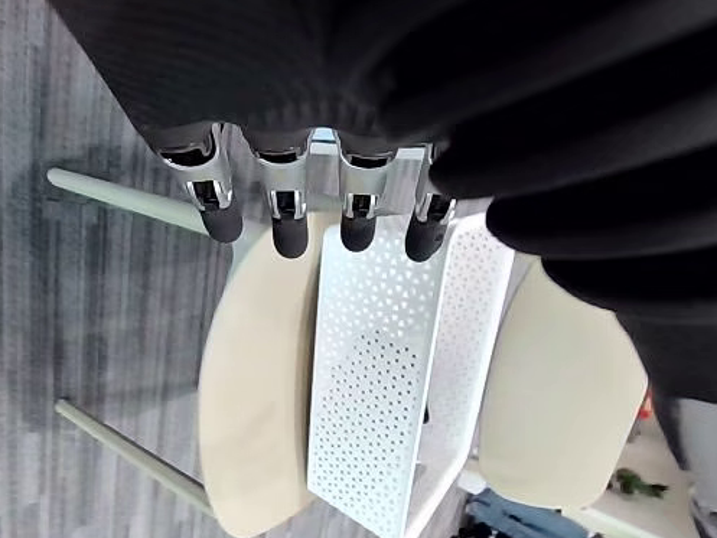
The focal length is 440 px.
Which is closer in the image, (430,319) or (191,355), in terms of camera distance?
(430,319)

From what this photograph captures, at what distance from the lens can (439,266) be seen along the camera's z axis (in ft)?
1.286

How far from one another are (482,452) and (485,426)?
1.72 inches

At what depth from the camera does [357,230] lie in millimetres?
164

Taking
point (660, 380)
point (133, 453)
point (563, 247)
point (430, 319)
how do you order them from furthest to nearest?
point (133, 453) → point (430, 319) → point (660, 380) → point (563, 247)

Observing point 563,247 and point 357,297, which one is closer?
point 563,247

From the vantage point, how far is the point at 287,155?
131mm

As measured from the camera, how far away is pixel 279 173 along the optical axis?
0.468ft

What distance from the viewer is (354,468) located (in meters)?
0.493

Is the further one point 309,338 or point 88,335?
point 88,335

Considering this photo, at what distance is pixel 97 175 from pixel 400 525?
25.87 inches

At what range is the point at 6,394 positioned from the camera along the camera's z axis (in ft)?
2.098

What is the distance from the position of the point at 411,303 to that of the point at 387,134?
349mm

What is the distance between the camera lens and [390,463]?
1.519 feet

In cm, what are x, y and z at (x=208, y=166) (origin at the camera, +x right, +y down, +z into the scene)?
(-4.3, -2.9, 13.0)

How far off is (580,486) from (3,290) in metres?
0.902

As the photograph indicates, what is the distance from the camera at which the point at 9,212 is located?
1.991 ft

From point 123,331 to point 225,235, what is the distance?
0.706 metres

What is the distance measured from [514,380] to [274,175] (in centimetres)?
61.5

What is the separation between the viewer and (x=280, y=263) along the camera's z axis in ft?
1.414

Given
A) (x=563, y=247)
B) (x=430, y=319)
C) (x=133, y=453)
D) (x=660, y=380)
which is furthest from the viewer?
(x=133, y=453)

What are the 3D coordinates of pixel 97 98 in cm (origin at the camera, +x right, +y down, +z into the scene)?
(-38.3, -24.8, 67.0)

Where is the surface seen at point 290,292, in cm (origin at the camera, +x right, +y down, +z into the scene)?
(-7.1, 2.5, 45.0)
